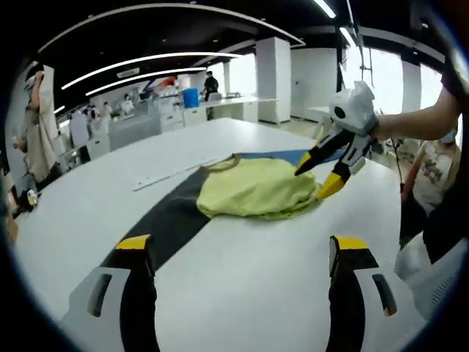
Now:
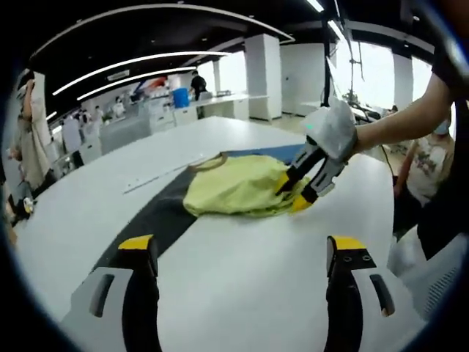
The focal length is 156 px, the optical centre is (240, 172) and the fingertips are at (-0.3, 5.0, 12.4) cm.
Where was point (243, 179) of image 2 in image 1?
[257, 182]
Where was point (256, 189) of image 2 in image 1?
[270, 192]
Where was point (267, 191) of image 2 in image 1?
[281, 193]
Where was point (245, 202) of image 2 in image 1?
[260, 205]
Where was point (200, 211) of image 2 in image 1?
[214, 212]
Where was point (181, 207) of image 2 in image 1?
[194, 207]
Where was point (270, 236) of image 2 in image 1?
[283, 239]
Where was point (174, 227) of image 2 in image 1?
[186, 228]
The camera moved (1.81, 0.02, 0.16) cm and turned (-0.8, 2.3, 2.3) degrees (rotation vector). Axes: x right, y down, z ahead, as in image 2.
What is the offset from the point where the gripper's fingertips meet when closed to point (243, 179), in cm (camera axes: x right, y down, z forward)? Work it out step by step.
Same point in image 1: (257, 182)
Lens distortion: small
Corrected for the turn = (257, 182) rotated by (0.8, -2.3, -2.3) degrees = (251, 179)
Shift in x = 251 - 243 = 8 px, too small to triangulate
Depth ≈ 31.4 cm
Right of the camera = (x - centre x) * depth / focal length = (243 - 240) * 31.4 / 156 = 0.6 cm
Down from the camera = (y - centre y) * depth / focal length = (179 - 172) * 31.4 / 156 = 1.4 cm
From the fingertips = (right, down, depth) - fingertips = (0.6, 1.4, 31.4) - (-0.3, 5.0, 12.4) = (0.9, -3.6, 19.0) cm
Is that point where the fingertips would close? no
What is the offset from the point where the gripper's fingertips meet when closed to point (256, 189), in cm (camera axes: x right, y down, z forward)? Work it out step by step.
Same point in image 1: (270, 192)
Lens distortion: small
Corrected for the turn = (270, 192) rotated by (0.8, -2.3, -2.3) degrees = (264, 189)
Shift in x = 264 - 256 = 8 px, too small to triangulate
Depth ≈ 29.7 cm
Right of the camera = (x - centre x) * depth / focal length = (256 - 240) * 29.7 / 156 = 3.0 cm
Down from the camera = (y - centre y) * depth / focal length = (189 - 172) * 29.7 / 156 = 3.2 cm
From the fingertips = (right, down, depth) - fingertips = (3.0, 3.2, 29.7) - (-0.3, 5.0, 12.4) = (3.3, -1.8, 17.3) cm
Is that point where the fingertips would close? no
